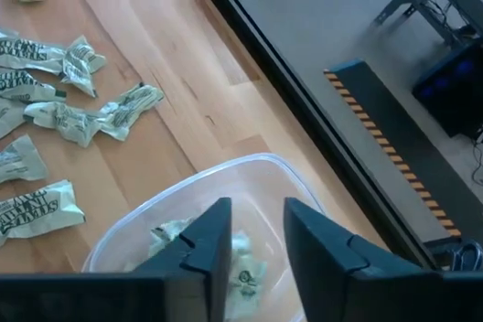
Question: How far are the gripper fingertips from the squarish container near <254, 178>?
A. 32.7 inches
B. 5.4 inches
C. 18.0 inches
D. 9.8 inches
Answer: B.

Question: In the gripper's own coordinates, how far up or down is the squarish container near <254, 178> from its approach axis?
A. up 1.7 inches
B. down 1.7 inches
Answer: B.

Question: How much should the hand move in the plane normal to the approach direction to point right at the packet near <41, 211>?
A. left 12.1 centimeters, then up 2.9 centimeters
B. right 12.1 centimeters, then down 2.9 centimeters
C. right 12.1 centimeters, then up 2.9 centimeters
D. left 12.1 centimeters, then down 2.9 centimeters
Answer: D.

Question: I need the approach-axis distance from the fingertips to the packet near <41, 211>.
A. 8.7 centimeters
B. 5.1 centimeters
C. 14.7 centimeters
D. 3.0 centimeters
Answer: B.

